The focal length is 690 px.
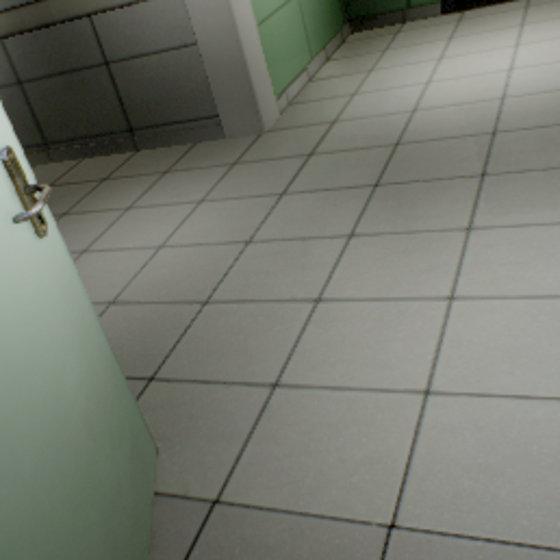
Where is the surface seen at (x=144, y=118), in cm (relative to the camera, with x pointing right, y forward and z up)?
(-98, 489, 115)

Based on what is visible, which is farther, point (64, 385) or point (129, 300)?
point (129, 300)

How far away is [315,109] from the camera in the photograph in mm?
4786

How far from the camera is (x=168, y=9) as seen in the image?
14.4 feet

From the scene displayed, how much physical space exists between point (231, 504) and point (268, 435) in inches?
10.8

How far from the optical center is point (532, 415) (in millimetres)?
1954

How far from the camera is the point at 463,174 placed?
3.35 metres

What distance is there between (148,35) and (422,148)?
2015 mm

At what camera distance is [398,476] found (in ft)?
6.16

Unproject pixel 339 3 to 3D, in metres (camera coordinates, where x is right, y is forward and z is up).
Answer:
(0.50, 6.20, 2.43)

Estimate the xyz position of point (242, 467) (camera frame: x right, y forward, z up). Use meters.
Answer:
(-0.12, 2.04, -0.55)

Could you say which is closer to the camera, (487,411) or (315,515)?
(315,515)

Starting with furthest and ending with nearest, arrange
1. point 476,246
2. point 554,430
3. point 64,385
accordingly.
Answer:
1. point 476,246
2. point 554,430
3. point 64,385

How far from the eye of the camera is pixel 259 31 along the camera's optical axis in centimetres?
466

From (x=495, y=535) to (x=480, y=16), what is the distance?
501cm

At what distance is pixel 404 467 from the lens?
1.90 m

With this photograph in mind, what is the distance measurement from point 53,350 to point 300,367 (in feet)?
3.43

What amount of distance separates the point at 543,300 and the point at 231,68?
2778mm

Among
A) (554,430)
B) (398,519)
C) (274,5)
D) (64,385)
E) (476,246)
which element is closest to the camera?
(64,385)

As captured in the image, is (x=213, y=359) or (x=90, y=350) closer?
(x=90, y=350)

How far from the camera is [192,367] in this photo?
8.31ft

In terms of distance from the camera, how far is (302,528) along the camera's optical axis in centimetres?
180

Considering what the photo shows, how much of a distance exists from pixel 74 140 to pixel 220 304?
2.93 m
